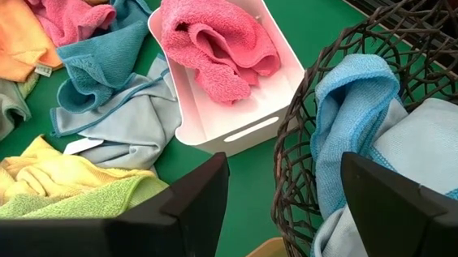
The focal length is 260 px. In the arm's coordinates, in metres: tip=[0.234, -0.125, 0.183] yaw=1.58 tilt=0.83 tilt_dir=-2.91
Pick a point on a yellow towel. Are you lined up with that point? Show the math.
Yellow towel: pixel (45, 173)
Spot straight below the gripper: (306, 208)
Offset right in the image: about -0.313 m
Offset up in the image: about 0.050 m
Image right, in the arm's axes = (cos(yaw), sin(yaw)) = (cos(1.58), sin(1.58)) = (-0.009, 1.000)
Image up, in the arm's axes = (-sin(yaw), cos(yaw)) = (-1.000, -0.009)
Move = offset right * image right + offset up * image up = -0.313 * (-0.009, 1.000) + 0.050 * (-1.000, -0.009) = (-0.047, -0.313) m
New position = tip + move = (0.234, -0.125) + (-0.047, -0.313) = (0.187, -0.438) m
Distance to move = sqrt((-0.047)^2 + (-0.313)^2) = 0.317 m
Lined up (within 0.02 m)? 0.317 >= 0.02, so no
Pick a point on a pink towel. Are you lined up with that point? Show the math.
Pink towel: pixel (215, 40)
Spot straight below the gripper: (306, 208)
Offset right in the image: about -0.087 m
Offset up in the image: about 0.184 m
Image right, in the arm's axes = (cos(yaw), sin(yaw)) = (cos(1.58), sin(1.58)) = (-0.009, 1.000)
Image up, in the arm's axes = (-sin(yaw), cos(yaw)) = (-1.000, -0.009)
Move = offset right * image right + offset up * image up = -0.087 * (-0.009, 1.000) + 0.184 * (-1.000, -0.009) = (-0.183, -0.089) m
New position = tip + move = (0.234, -0.125) + (-0.183, -0.089) = (0.051, -0.214) m
Distance to move = sqrt((-0.183)^2 + (-0.089)^2) = 0.203 m
Lined up (within 0.02 m)? 0.203 >= 0.02, so no
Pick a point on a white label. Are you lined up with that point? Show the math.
White label: pixel (85, 143)
Spot straight below the gripper: (306, 208)
Offset right in the image: about -0.286 m
Offset up in the image: about 0.094 m
Image right, in the arm's axes = (cos(yaw), sin(yaw)) = (cos(1.58), sin(1.58)) = (-0.009, 1.000)
Image up, in the arm's axes = (-sin(yaw), cos(yaw)) = (-1.000, -0.009)
Move = offset right * image right + offset up * image up = -0.286 * (-0.009, 1.000) + 0.094 * (-1.000, -0.009) = (-0.091, -0.287) m
New position = tip + move = (0.234, -0.125) + (-0.091, -0.287) = (0.143, -0.412) m
Distance to move = sqrt((-0.091)^2 + (-0.287)^2) = 0.301 m
Lined up (within 0.02 m)? 0.301 >= 0.02, so no
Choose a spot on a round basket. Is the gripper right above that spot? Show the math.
Round basket: pixel (444, 42)
Spot straight below the gripper: (306, 208)
Offset right in the image: about 0.142 m
Offset up in the image: about 0.147 m
Image right, in the arm's axes = (cos(yaw), sin(yaw)) = (cos(1.58), sin(1.58)) = (-0.009, 1.000)
Image up, in the arm's axes = (-sin(yaw), cos(yaw)) = (-1.000, -0.009)
Move = offset right * image right + offset up * image up = 0.142 * (-0.009, 1.000) + 0.147 * (-1.000, -0.009) = (-0.148, 0.141) m
New position = tip + move = (0.234, -0.125) + (-0.148, 0.141) = (0.086, 0.016) m
Distance to move = sqrt((-0.148)^2 + 0.141^2) = 0.204 m
Lined up (within 0.02 m)? 0.204 >= 0.02, so no
